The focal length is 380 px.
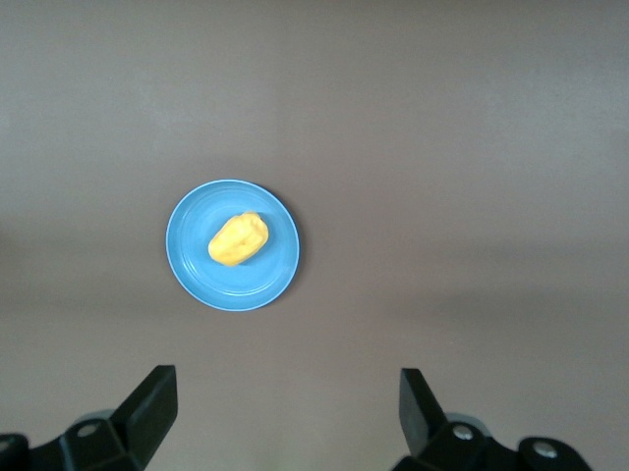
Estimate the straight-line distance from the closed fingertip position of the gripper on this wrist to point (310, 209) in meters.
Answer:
0.412

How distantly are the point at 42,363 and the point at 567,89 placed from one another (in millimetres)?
917

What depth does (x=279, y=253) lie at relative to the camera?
57.0 cm

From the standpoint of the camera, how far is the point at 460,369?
0.594 m

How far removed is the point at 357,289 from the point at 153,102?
0.408 metres

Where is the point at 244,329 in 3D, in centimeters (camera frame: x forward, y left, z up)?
(60.6, 11.6, -14.7)

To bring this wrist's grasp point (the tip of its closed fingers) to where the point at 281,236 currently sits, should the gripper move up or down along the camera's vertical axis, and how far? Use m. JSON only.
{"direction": "up", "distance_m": 0.060}

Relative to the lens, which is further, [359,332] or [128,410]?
[359,332]

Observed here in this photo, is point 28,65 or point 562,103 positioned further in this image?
point 28,65

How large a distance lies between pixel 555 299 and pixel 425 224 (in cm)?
22.9

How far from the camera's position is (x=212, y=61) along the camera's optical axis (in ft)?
1.748

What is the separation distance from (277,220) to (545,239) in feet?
1.287

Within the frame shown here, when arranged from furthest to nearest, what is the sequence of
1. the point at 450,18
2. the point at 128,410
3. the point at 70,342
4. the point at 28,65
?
the point at 70,342, the point at 28,65, the point at 450,18, the point at 128,410

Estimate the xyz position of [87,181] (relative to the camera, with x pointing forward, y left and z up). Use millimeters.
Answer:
(577, 350, 86)

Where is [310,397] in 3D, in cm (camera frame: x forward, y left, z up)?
(62.1, 1.1, -26.4)

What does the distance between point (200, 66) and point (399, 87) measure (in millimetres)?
282

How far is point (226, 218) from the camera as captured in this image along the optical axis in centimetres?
57.0

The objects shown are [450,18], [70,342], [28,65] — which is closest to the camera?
[450,18]

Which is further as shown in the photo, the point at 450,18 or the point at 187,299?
the point at 187,299

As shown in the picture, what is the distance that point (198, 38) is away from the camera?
52.8cm

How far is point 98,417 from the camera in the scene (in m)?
0.111

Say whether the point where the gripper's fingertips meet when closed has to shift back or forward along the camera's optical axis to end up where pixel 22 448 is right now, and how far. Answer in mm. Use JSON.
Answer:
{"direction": "back", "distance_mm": 61}

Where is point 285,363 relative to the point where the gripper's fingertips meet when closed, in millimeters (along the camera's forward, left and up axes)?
(449, 40, -145)

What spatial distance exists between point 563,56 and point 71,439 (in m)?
0.638

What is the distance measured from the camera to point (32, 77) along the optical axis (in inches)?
21.77

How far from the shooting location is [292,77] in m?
0.530

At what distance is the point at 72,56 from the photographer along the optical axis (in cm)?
54.4
